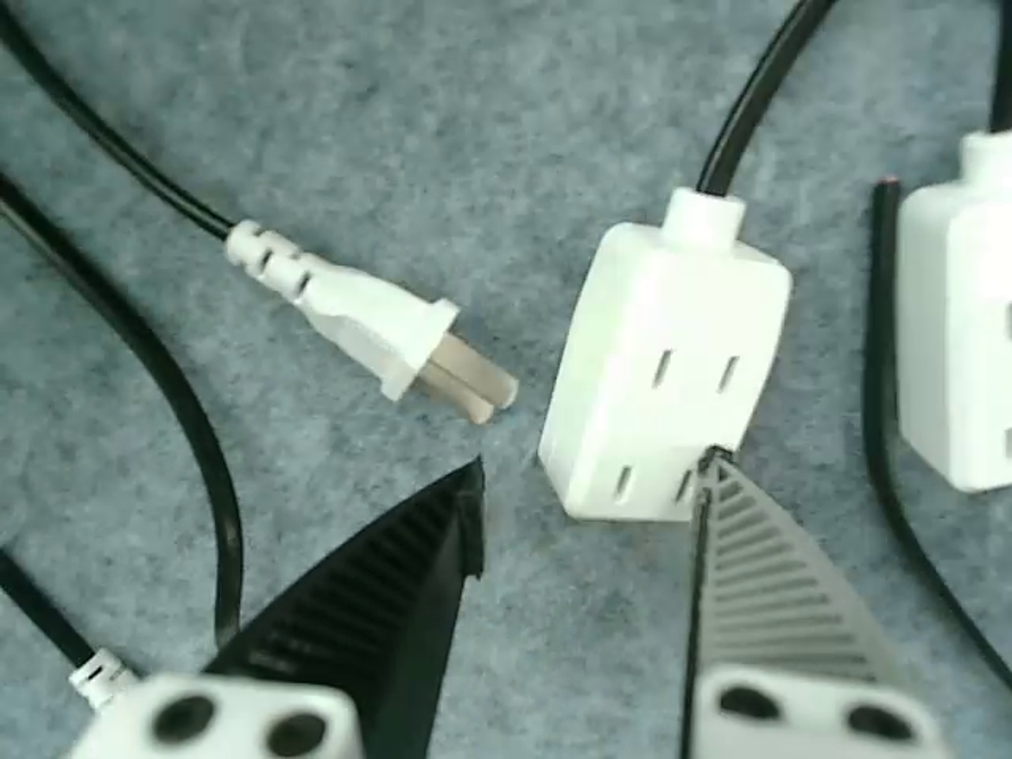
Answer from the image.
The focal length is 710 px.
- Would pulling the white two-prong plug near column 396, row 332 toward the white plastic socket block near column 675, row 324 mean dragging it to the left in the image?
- No.
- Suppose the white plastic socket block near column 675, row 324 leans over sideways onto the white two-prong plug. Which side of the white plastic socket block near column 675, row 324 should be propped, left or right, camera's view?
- Left.
